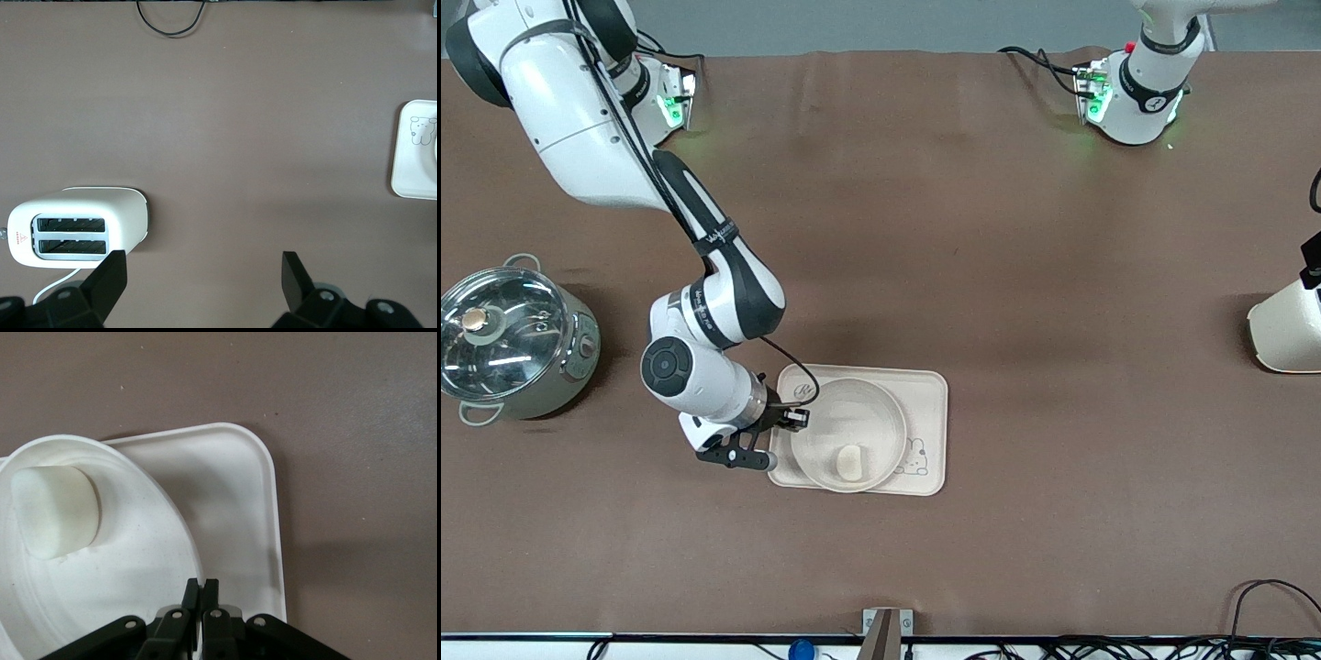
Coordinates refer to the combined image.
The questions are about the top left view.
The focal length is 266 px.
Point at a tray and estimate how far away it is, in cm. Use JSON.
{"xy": [412, 150], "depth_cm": 60.2}
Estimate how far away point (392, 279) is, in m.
0.627
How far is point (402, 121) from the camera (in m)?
0.599
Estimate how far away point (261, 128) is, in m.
0.614
